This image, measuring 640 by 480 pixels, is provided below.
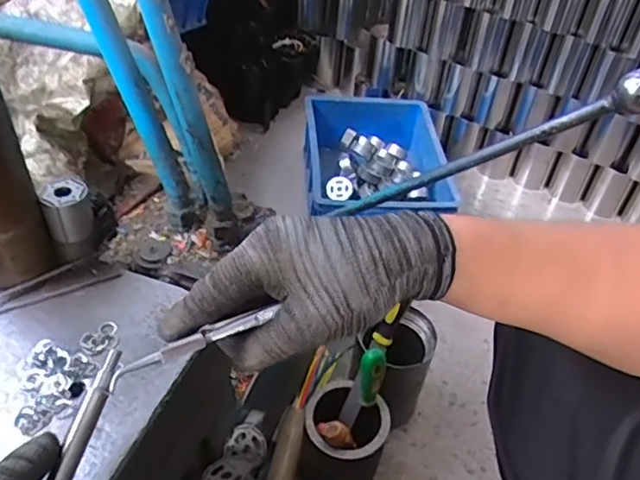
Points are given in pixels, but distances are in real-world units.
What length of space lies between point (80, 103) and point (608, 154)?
3.493 feet

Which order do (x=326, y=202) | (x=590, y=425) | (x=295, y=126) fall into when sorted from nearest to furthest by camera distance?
(x=590, y=425), (x=326, y=202), (x=295, y=126)

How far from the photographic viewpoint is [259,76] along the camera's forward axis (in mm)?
1433

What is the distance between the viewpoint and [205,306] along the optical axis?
1.118ft

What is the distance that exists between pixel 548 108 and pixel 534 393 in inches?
41.42

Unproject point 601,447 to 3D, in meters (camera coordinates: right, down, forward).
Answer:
(0.213, 0.157, 0.424)

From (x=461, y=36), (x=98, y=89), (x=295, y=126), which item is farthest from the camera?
(x=295, y=126)

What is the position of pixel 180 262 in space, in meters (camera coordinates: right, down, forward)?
(-0.156, 0.026, 0.660)

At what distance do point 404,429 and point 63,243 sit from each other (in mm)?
614

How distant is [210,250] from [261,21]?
1089 millimetres

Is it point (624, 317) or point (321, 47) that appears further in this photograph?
point (321, 47)

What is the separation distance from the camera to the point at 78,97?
69.1 centimetres

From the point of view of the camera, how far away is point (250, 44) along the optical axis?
4.940 feet

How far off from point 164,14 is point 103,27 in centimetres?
7.0

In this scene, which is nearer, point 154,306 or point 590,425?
point 590,425

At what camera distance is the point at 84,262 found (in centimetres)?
53.6

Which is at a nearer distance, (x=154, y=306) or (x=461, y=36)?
(x=154, y=306)

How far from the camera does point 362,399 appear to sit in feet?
2.53

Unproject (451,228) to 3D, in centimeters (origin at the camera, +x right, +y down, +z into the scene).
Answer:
(8.3, -0.7, 35.8)

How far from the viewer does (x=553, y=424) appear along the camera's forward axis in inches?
17.24

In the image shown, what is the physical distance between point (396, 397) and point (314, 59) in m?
1.15

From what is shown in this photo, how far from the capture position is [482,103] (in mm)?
1463

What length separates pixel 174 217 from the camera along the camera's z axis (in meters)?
0.69
